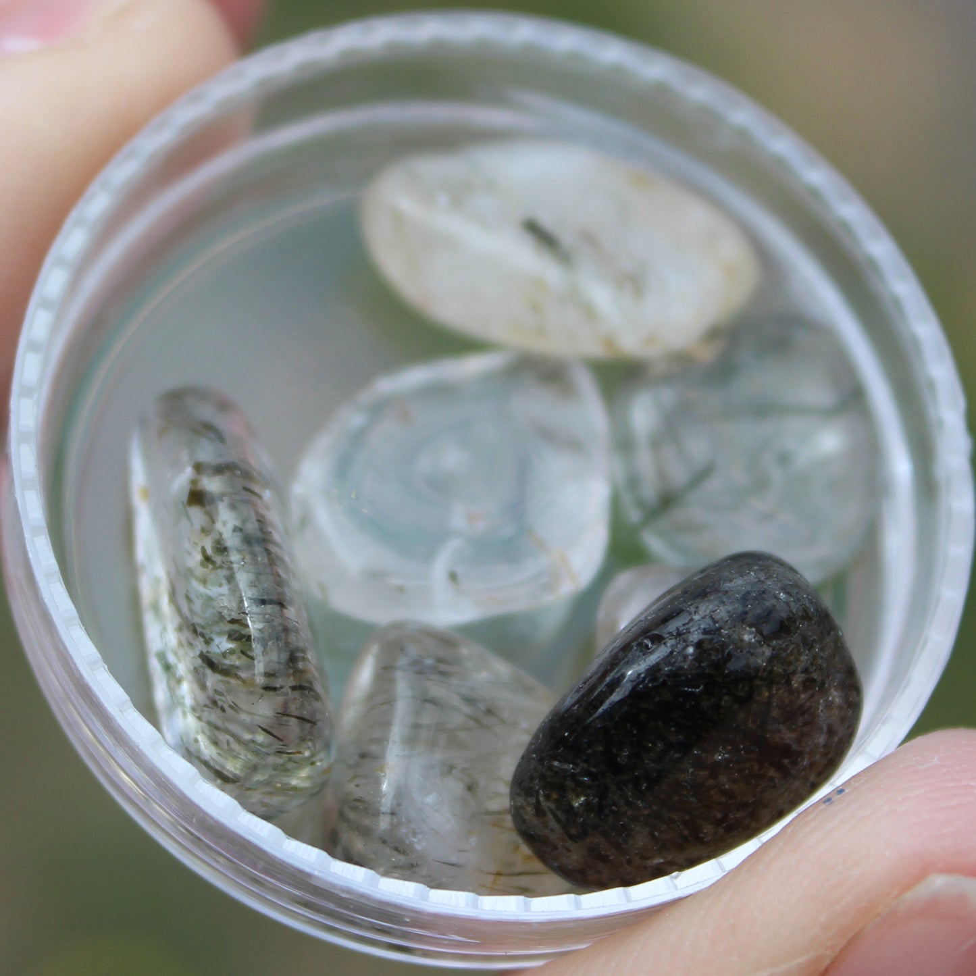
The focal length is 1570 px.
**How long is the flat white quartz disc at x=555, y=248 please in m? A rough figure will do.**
0.02

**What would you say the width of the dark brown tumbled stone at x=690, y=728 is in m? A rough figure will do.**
0.01

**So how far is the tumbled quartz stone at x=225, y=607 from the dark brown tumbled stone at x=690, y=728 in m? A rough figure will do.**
0.02

